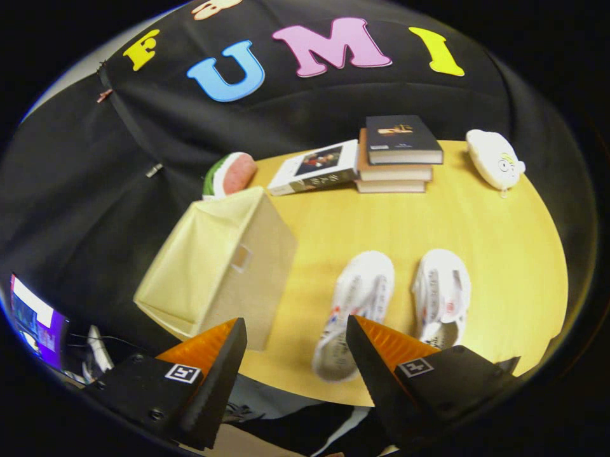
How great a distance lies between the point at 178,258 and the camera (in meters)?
0.37

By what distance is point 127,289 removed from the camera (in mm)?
671

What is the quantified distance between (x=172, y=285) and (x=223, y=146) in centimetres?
75.7

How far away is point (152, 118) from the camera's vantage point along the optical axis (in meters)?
0.65

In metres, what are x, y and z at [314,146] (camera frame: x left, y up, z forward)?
(-0.041, 0.395, 0.810)

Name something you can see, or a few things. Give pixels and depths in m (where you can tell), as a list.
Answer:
- yellow wooden counter (474,254): 0.276 m
- beige fabric storage box (220,267)
- watermelon-slice plush (230,174): 0.631 m
- single book (315,167): 0.532 m
- white plush toy (494,159)

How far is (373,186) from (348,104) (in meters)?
0.45

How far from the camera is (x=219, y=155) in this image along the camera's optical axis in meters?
0.88

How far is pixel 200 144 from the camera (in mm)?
822

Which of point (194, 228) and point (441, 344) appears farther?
point (194, 228)

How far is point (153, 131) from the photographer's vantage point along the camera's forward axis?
0.71 meters

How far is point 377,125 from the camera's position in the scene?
1.590ft

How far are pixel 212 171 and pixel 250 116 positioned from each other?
13.16 inches

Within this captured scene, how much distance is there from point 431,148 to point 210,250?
541 mm

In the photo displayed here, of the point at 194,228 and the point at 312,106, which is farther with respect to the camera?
the point at 312,106

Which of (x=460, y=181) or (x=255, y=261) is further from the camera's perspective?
(x=460, y=181)

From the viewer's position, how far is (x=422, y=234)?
0.35 m

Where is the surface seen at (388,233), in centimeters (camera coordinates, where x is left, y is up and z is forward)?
(-16.2, -0.9, 38.2)
